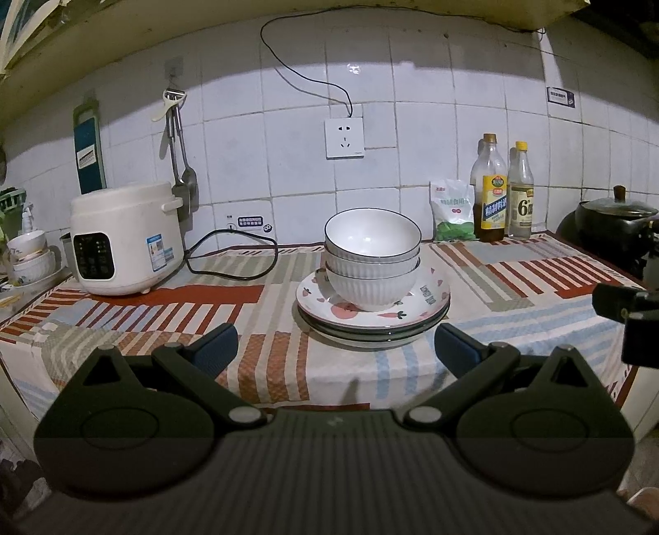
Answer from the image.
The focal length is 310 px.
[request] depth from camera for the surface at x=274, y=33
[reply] 22.4 inches
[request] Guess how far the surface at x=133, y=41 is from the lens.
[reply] 19.3 inches
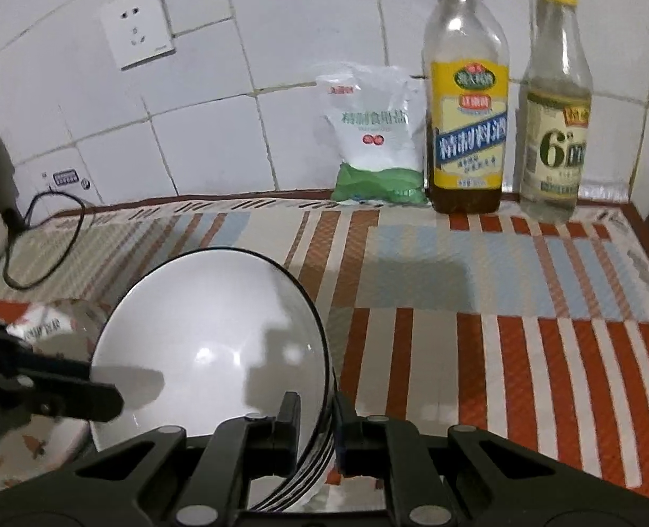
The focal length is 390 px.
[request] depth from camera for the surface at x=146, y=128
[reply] 18.2 inches
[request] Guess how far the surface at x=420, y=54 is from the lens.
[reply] 14.0 inches
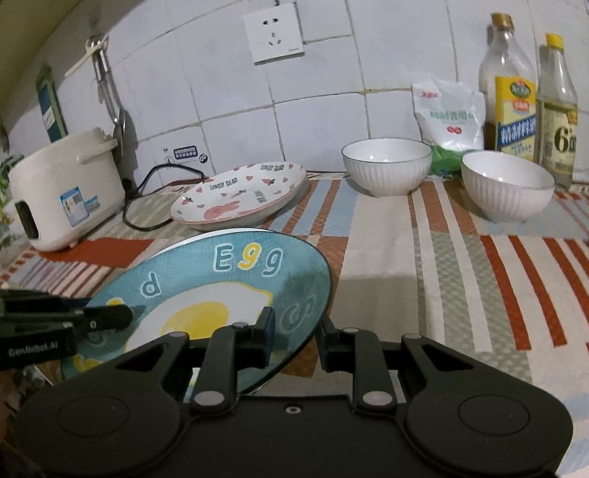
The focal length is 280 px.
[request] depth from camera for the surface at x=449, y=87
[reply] 13.1 inches
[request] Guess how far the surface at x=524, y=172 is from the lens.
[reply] 10.0 inches
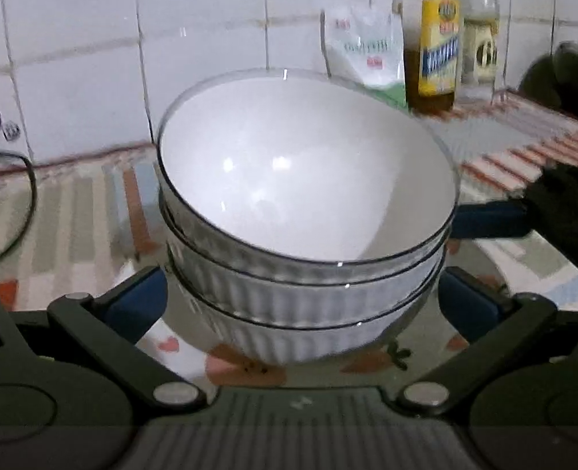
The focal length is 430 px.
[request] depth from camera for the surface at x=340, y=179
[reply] 7.7 inches
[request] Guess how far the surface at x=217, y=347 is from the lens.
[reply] 8.0 inches
